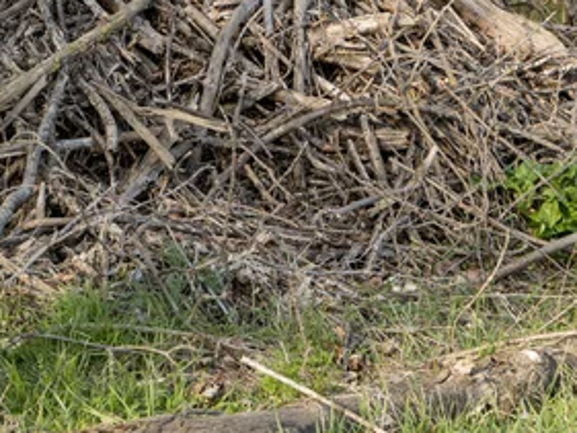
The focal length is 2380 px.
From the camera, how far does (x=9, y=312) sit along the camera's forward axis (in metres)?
9.50

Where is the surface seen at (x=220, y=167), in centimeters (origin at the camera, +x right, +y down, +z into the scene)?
(-34, -25, 1193)

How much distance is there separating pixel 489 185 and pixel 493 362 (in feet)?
12.7

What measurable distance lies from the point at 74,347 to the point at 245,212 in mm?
2625

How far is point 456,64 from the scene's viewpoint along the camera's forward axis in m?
13.1

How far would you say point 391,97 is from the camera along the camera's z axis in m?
12.2

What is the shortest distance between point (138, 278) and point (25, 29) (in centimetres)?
310

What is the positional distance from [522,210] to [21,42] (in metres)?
2.89

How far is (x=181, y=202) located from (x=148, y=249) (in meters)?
0.99

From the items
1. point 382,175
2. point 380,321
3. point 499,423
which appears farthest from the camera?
point 382,175

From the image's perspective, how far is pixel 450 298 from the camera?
9.89 m

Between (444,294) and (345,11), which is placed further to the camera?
(345,11)

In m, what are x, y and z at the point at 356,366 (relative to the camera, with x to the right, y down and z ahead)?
(0.24, 0.53, 8.41)

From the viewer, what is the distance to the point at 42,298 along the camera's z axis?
31.6 ft

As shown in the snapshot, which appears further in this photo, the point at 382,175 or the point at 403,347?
the point at 382,175

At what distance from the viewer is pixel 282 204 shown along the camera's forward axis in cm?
1158

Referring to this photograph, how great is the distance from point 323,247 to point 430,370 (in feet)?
10.1

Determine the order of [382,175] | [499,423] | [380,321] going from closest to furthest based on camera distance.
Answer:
[499,423] → [380,321] → [382,175]

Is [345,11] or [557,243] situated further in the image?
[345,11]

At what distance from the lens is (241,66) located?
41.4 ft

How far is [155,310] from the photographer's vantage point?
31.1 feet

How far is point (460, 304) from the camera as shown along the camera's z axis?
32.4ft

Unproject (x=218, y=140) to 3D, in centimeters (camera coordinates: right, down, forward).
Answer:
(-35, -38, 1183)
